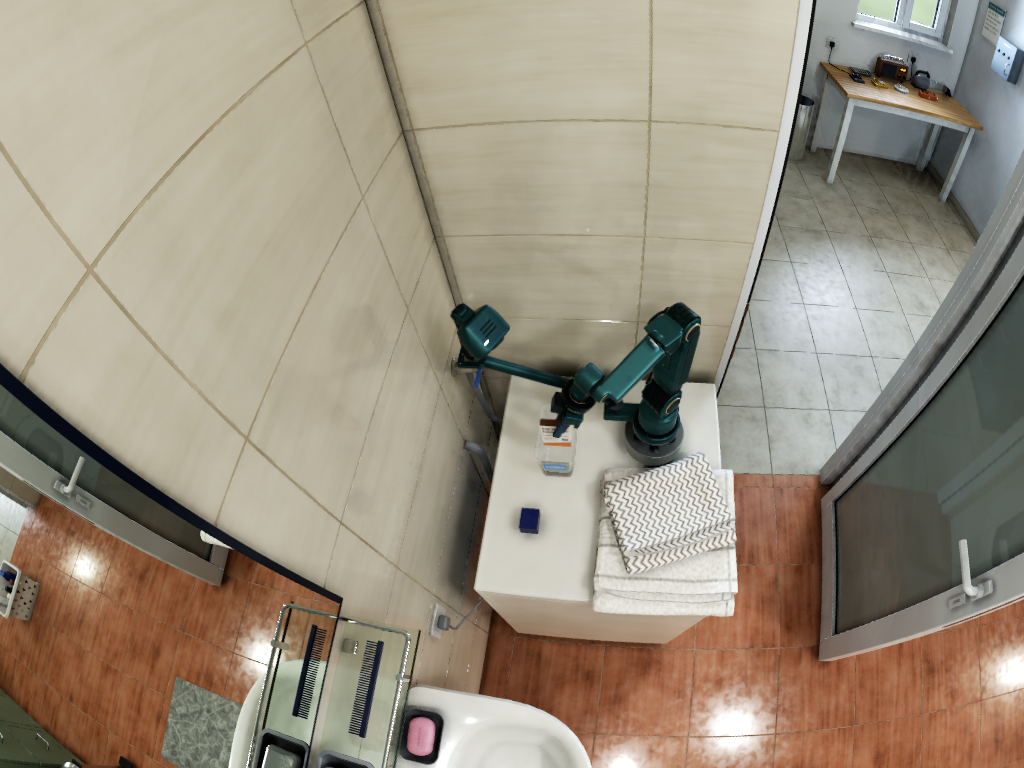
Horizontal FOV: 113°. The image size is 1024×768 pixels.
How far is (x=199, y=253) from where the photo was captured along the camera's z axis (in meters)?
0.428

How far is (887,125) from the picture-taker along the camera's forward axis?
3.013 m

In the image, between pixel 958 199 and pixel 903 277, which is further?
pixel 958 199

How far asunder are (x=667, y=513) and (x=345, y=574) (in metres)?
0.692

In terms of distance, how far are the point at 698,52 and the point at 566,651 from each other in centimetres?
186.0

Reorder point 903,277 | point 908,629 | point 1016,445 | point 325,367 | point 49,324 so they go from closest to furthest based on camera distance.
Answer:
point 49,324
point 325,367
point 1016,445
point 908,629
point 903,277

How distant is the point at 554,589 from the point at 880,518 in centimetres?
115.3

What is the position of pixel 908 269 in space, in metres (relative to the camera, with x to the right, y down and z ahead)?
(2.512, -0.725, 2.558)

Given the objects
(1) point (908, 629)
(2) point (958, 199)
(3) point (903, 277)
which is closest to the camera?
(1) point (908, 629)

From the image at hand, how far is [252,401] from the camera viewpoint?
52.9cm

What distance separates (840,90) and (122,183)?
12.833 feet

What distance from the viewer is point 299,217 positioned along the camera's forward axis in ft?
1.942

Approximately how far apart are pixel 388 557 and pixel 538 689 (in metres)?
1.144

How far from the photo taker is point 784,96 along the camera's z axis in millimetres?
687

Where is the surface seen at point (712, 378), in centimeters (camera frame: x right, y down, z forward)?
(55.5, -1.5, 136.2)

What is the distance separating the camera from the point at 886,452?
1.400 m

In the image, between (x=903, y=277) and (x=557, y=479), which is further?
(x=903, y=277)

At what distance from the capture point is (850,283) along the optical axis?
8.356 ft

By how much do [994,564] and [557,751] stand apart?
42.33 inches

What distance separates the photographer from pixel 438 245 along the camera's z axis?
110.8cm

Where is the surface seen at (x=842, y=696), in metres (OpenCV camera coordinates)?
(1.259, 1.190, 1.439)

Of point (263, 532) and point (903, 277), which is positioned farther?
point (903, 277)

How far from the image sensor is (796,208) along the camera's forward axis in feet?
9.709
